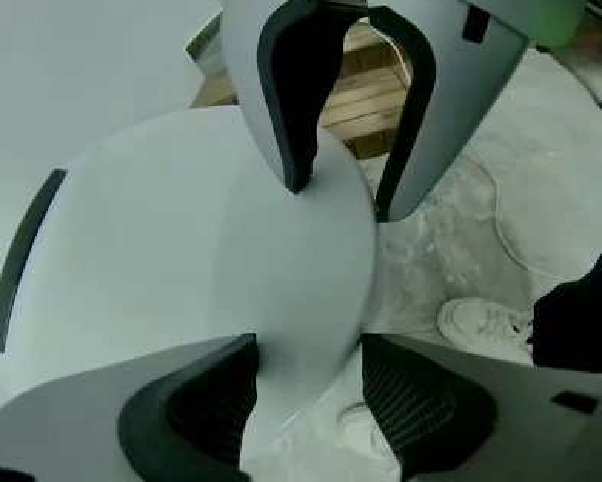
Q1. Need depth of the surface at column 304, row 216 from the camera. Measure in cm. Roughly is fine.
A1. 12 cm

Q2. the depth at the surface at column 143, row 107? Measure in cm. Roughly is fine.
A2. 65 cm

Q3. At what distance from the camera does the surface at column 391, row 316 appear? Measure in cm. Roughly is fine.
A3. 48 cm

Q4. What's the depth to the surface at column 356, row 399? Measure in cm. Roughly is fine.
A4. 43 cm

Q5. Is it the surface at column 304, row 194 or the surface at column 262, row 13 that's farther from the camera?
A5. the surface at column 304, row 194

